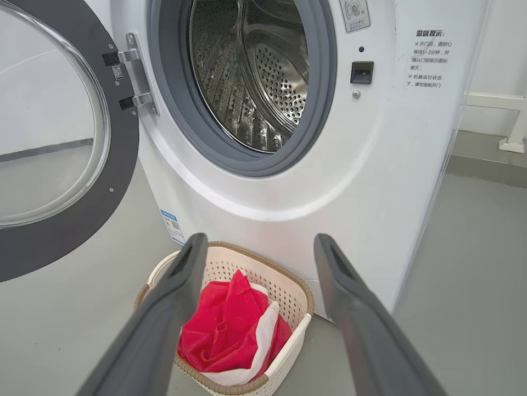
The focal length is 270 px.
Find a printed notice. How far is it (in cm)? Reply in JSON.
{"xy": [431, 50], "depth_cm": 23.6}
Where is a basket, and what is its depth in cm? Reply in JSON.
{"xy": [228, 257], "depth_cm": 59.5}
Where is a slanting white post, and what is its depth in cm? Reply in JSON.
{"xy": [511, 143], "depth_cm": 88.5}
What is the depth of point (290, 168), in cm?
42.8
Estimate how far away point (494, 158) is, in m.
0.872
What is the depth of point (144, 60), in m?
0.493
